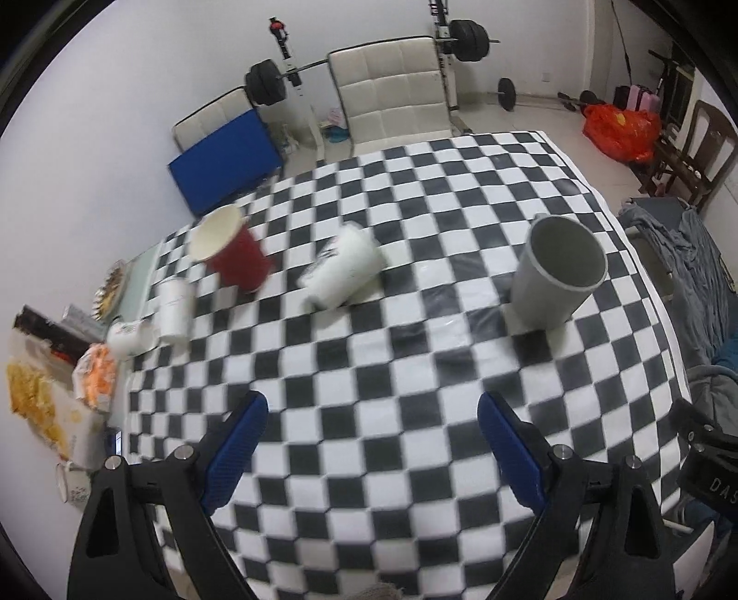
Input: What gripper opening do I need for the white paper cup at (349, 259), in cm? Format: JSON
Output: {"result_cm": 6}
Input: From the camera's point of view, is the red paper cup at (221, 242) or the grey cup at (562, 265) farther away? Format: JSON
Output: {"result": "red paper cup"}
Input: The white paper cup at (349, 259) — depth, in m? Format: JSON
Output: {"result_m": 0.29}
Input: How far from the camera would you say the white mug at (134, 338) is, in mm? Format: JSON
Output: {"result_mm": 347}
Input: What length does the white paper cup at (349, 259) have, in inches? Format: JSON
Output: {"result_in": 4}
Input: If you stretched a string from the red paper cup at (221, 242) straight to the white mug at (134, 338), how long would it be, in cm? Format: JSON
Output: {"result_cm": 26}
